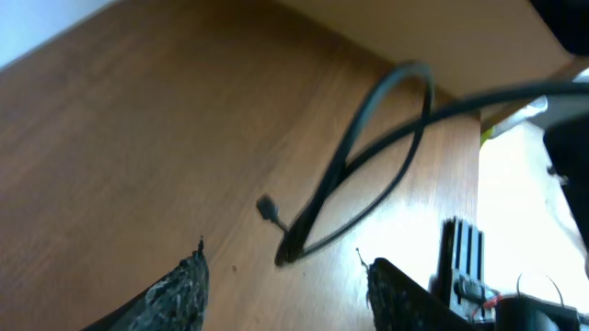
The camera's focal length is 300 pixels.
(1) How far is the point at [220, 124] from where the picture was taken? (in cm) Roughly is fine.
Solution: approx. 50 cm
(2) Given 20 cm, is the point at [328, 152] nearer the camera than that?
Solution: no
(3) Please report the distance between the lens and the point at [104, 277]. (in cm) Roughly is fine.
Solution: approx. 35 cm
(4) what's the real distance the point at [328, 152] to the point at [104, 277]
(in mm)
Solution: approx. 375 mm
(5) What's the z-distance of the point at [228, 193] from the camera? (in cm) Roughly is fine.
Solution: approx. 44 cm
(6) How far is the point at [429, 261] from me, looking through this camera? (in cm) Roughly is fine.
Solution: approx. 48 cm
